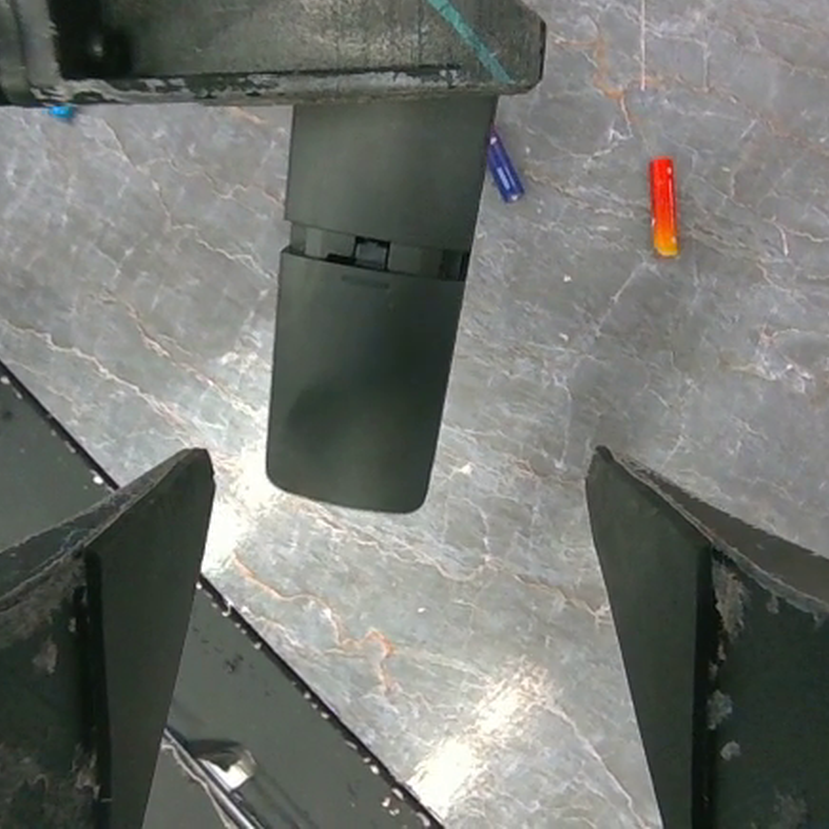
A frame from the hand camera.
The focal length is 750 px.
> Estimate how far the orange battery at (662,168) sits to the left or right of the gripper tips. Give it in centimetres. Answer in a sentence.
The left/right displacement of the orange battery at (662,168) relative to the tool tip is 11.5 cm right.
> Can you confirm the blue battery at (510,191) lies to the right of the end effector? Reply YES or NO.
YES
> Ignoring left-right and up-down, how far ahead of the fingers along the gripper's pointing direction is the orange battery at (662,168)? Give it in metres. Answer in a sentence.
Projected onto the approach axis, the distance from the fingertips to the orange battery at (662,168) comes to 0.190 m.
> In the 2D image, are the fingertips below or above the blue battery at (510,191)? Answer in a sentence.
The fingertips appear below the blue battery at (510,191) in the 2D image.
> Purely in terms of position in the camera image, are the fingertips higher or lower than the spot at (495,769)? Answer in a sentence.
In the camera image, the fingertips appear higher than the spot at (495,769).
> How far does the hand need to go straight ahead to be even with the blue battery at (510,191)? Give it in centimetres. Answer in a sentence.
The forward offset of the blue battery at (510,191) from the gripper's fingertips along the gripper's axis is 19.4 cm.
